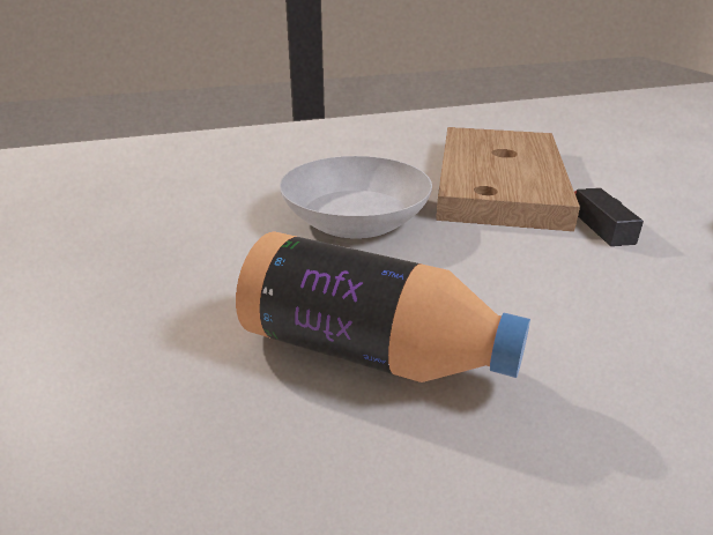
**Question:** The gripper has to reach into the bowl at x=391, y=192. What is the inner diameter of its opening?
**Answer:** about 11.9 centimeters

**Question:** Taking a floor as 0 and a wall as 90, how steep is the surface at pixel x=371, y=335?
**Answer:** about 77 deg

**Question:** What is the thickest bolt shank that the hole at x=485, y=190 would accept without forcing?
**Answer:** about 2.0 centimeters

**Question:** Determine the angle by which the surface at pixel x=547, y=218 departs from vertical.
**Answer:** about 0 deg

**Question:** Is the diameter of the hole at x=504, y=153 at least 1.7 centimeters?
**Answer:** yes

